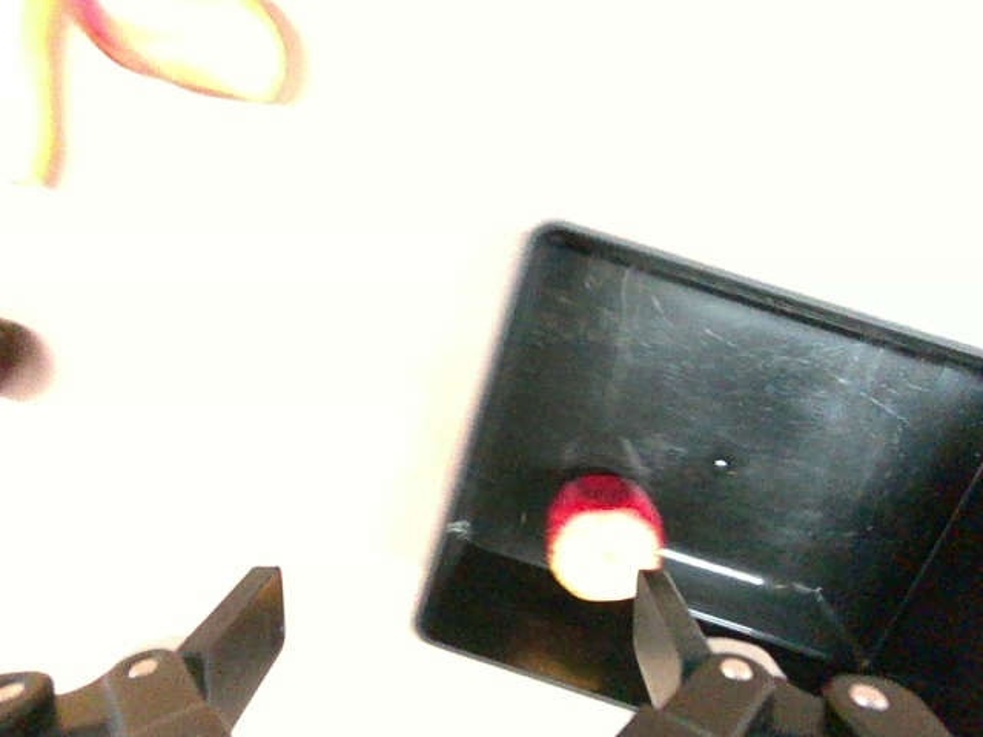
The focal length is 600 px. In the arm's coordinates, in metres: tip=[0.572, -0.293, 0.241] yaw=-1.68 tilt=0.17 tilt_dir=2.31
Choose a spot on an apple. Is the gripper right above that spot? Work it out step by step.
Apple: pixel (605, 533)
Spot straight below the gripper: (520, 393)
Error right in the image ≈ 0.052 m
Error up in the image ≈ -0.065 m
Image right, in the arm's axes = (cos(yaw), sin(yaw)) = (cos(-1.68), sin(-1.68)) = (-0.109, -0.994)
Image up, in the arm's axes = (-sin(yaw), cos(yaw)) = (0.994, -0.109)
Move = error right × image right + error up × image up = 0.052 × (-0.109, -0.994) + (-0.065) × (0.994, -0.109) = (-0.070, -0.045) m
Target = tip + move = (0.572, -0.293) + (-0.070, -0.045) = (0.502, -0.338) m
Length of the move = √((-0.070)² + (-0.045)²) = 0.083 m
Lined up (within 0.02 m)? 0.083 ≥ 0.02, so no
